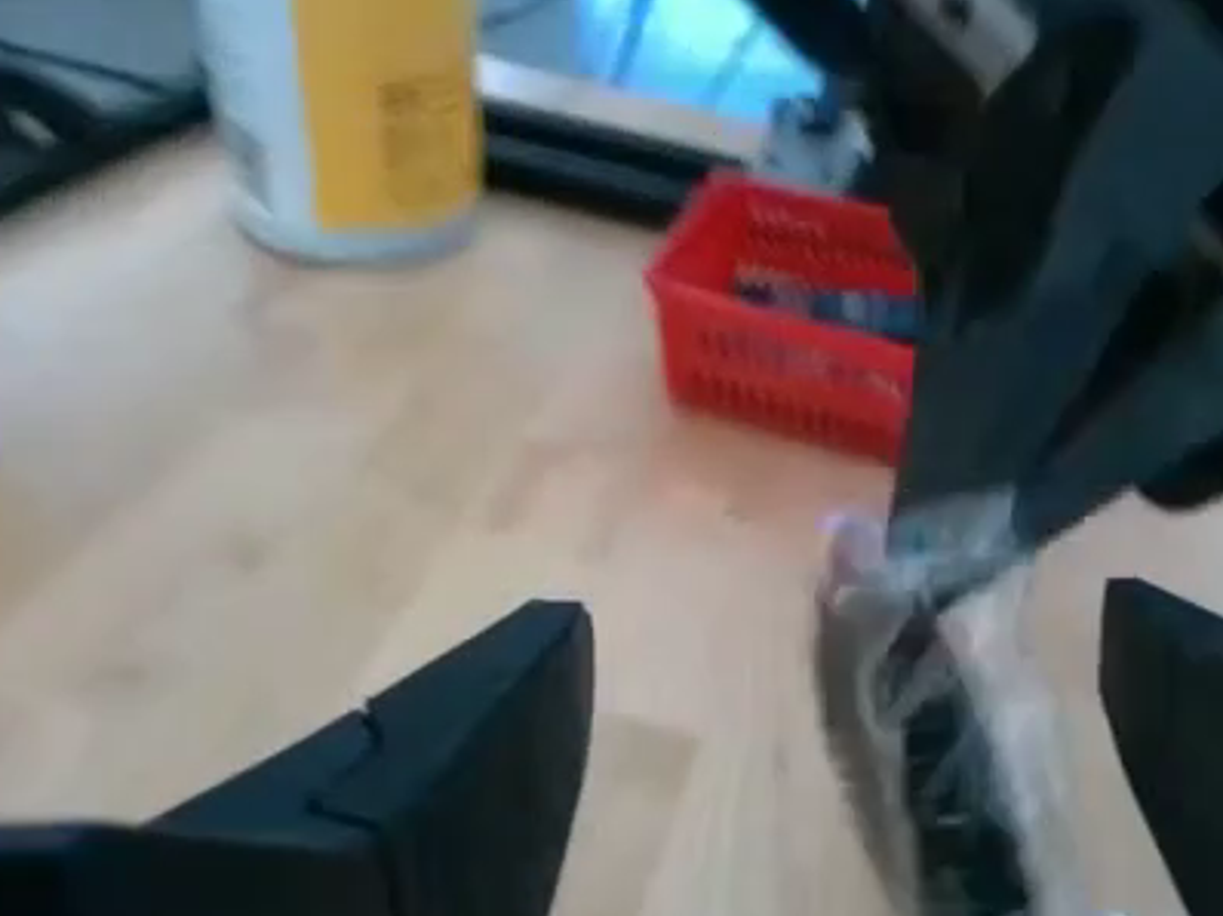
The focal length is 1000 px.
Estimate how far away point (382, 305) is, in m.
0.418
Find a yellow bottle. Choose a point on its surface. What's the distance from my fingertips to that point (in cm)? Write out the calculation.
Where the fingertips would meet: at (841, 617), depth: about 11.0 cm
Yellow bottle: at (342, 63), depth: about 38.3 cm
Ahead = object depth - fingertip depth = 38.3 - 11.0 = 27.3 cm
Right of the fingertips: about -16.7 cm
Down from the fingertips: about -16.6 cm
Distance = sqrt(ahead^2 + right^2 + down^2) = sqrt(27.3^2 + (-16.7)^2 + (-16.6)^2) = 36.1 cm
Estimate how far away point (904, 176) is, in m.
0.153
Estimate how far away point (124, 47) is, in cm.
268.9
